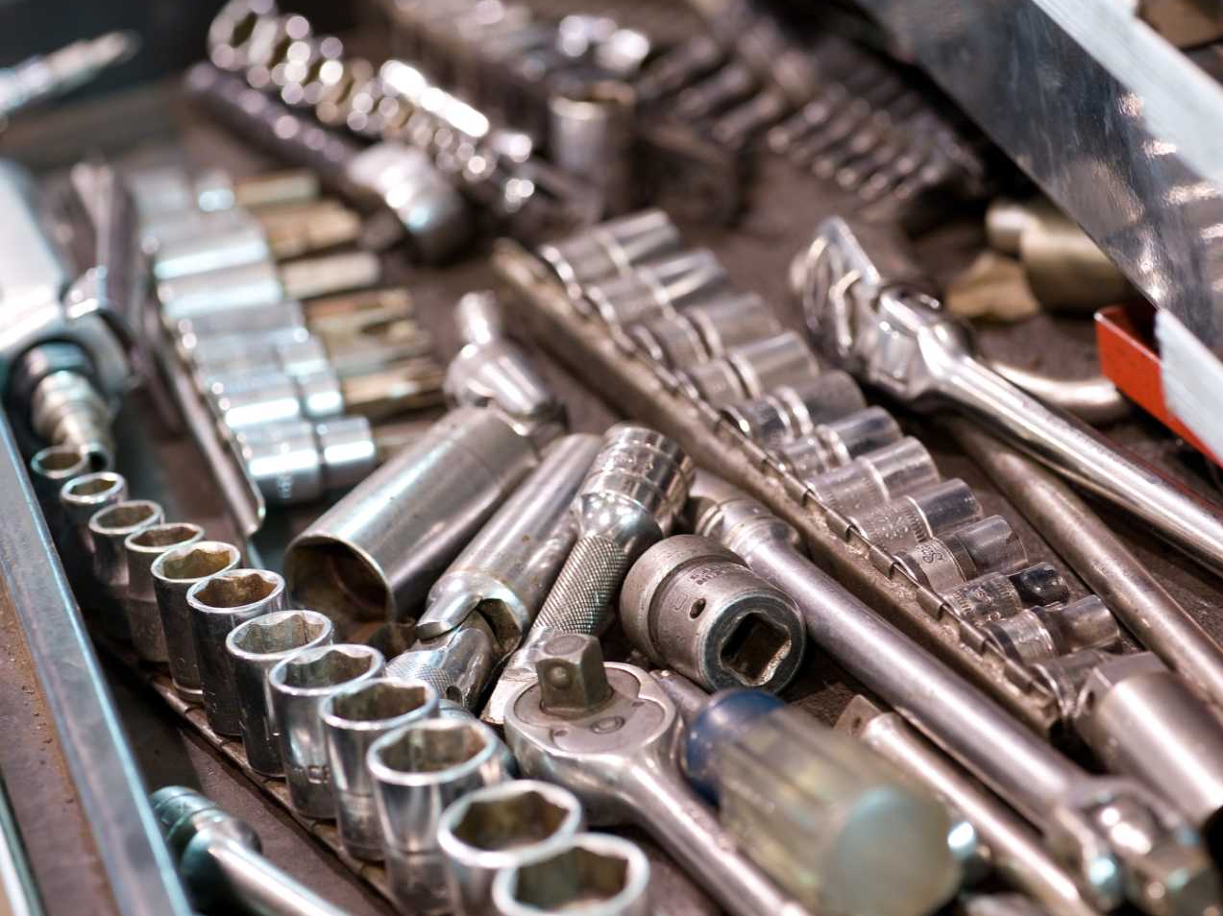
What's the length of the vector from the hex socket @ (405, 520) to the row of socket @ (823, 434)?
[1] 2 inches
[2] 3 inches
2
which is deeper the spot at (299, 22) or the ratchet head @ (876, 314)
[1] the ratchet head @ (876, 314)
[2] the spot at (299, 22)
2
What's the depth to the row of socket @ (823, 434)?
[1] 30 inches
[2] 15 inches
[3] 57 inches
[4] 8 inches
1
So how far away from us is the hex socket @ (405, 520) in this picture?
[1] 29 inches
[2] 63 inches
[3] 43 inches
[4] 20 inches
1
